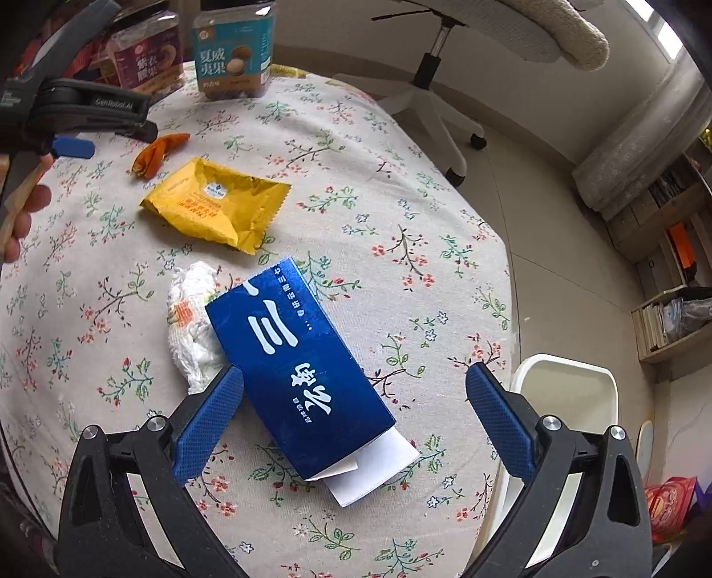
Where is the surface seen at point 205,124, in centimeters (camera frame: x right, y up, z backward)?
(-16.9, 18.7, -23.3)

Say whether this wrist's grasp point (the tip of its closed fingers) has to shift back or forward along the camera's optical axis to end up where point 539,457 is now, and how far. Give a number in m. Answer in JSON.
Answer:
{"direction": "back", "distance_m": 0.075}

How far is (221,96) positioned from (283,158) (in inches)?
6.30

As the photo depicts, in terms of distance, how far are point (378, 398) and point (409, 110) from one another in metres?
0.976

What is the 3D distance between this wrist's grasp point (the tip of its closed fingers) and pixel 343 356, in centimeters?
0.9

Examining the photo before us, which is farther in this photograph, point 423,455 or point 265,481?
point 423,455

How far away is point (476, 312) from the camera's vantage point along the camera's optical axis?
0.687 ft

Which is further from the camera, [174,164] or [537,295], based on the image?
[537,295]

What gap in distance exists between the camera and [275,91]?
11.16 inches

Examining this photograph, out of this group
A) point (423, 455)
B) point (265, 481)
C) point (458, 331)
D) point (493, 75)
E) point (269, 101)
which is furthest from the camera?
point (493, 75)

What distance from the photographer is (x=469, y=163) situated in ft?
2.513

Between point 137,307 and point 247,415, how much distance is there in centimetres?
11.1

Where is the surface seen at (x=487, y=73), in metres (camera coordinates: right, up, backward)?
(0.545, 0.904, -0.770)

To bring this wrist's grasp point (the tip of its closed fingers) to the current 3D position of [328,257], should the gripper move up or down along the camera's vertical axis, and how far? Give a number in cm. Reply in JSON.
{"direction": "up", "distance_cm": 6.1}

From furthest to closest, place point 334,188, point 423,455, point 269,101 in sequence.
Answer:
point 269,101
point 334,188
point 423,455

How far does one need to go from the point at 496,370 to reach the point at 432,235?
0.127 m

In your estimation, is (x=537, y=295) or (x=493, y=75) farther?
(x=493, y=75)

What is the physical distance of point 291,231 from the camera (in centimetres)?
20.2

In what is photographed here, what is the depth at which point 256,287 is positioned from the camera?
13.7 centimetres

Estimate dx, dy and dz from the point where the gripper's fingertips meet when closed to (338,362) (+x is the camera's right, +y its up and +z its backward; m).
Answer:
(-0.010, 0.001, -0.001)

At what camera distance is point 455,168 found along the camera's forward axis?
24.79 inches

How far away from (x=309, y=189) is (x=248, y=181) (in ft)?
0.180

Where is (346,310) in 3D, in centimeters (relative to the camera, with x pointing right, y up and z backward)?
(-0.6, -1.3, -18.7)

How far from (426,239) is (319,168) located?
4.71 inches

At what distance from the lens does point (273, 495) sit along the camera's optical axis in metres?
0.126

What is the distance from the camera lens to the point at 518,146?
3.198ft

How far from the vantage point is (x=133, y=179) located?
18.9 centimetres
